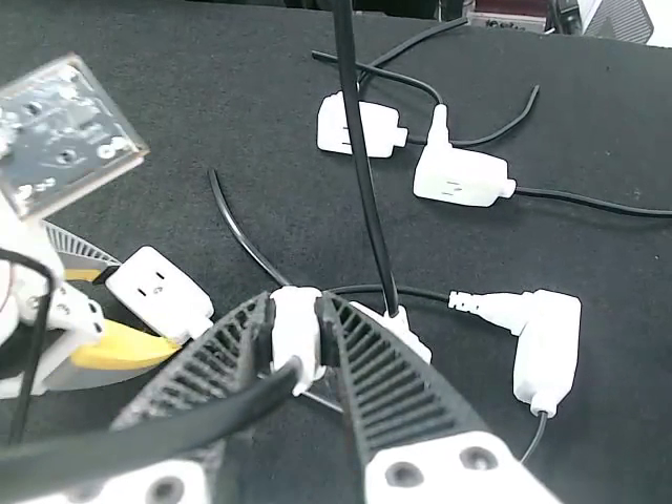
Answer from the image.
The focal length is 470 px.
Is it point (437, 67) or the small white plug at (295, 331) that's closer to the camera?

The small white plug at (295, 331).

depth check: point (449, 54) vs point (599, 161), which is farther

Point (449, 54).

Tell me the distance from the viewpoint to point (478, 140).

Approximately 29.7 centimetres.

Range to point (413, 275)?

Approximately 25.3 centimetres.

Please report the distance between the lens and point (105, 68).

Approximately 33.0 centimetres.

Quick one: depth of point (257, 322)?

Approximately 11.9 centimetres.

